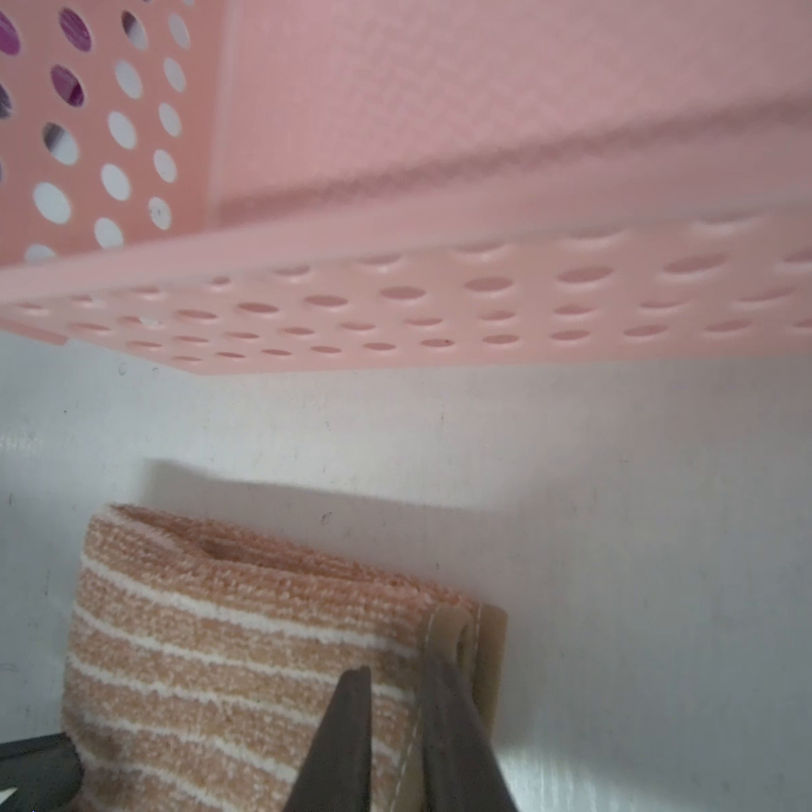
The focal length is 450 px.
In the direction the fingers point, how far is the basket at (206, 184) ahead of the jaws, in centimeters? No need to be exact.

About 12 cm.

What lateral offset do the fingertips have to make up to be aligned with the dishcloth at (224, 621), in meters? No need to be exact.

My estimate is 0.04 m to the left.

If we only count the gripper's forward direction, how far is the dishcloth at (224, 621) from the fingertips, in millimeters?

24 mm.

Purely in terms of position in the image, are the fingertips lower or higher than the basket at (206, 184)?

In the image, the fingertips appear lower than the basket at (206, 184).

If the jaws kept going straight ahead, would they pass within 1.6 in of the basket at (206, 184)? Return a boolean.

False

